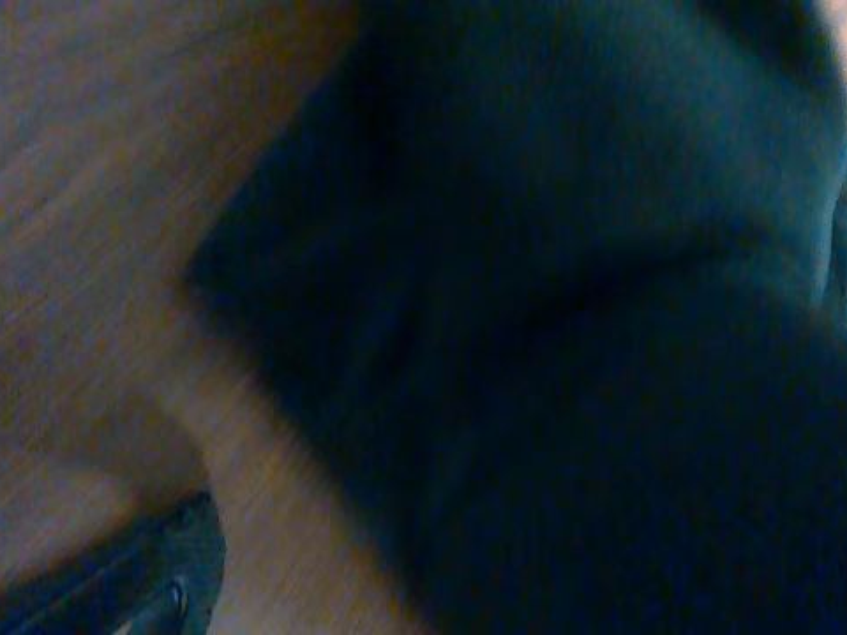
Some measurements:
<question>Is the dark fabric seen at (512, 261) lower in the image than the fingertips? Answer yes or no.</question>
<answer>No.</answer>
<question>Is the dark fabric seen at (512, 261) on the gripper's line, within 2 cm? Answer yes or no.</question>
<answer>no</answer>
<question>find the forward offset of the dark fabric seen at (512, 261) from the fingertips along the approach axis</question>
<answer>Roughly 3.1 cm.</answer>
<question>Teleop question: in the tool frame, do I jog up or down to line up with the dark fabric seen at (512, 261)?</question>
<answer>Up.</answer>
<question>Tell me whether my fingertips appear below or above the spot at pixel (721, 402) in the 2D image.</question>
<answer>Below.</answer>
